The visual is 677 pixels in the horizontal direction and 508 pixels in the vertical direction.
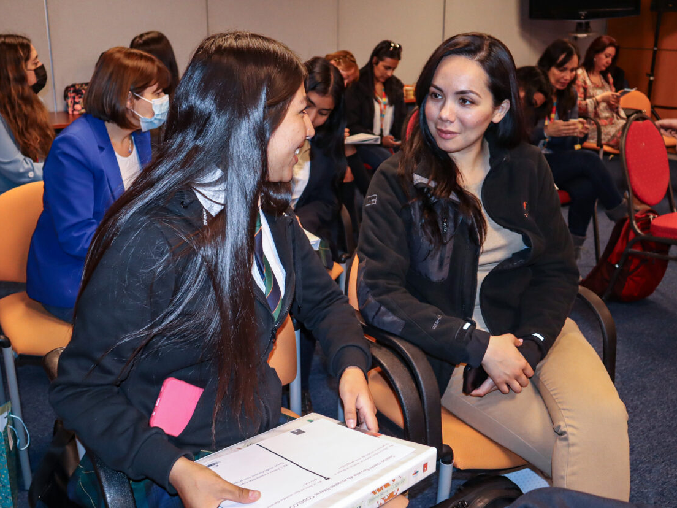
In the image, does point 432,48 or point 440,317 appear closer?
point 440,317

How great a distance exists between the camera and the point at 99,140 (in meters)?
2.08

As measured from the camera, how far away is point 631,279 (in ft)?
10.8

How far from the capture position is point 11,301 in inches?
80.2

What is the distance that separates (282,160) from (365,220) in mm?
517

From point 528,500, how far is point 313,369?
200 centimetres

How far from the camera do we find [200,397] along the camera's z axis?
3.71 feet

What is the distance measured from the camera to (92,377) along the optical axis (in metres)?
1.01

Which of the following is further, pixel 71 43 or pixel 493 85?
pixel 71 43

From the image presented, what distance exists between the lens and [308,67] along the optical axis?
2617 millimetres

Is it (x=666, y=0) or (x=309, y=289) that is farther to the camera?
(x=666, y=0)

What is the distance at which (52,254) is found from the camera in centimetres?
189

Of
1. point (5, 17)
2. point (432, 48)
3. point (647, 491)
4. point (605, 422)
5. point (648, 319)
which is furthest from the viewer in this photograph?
point (432, 48)

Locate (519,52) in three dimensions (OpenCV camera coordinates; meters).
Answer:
(2.14, -2.38, 7.41)

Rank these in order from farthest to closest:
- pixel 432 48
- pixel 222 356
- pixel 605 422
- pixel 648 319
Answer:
1. pixel 432 48
2. pixel 648 319
3. pixel 605 422
4. pixel 222 356

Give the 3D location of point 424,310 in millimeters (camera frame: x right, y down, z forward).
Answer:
(208, 138, 1527)

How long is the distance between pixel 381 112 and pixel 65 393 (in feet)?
13.6

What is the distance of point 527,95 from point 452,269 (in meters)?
2.89

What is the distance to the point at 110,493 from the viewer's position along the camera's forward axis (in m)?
0.99

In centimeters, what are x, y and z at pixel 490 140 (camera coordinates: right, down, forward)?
(43, -32, 177)

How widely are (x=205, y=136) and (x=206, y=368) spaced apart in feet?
1.36

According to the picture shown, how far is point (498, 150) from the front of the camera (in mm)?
1744

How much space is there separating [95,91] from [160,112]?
0.22 m
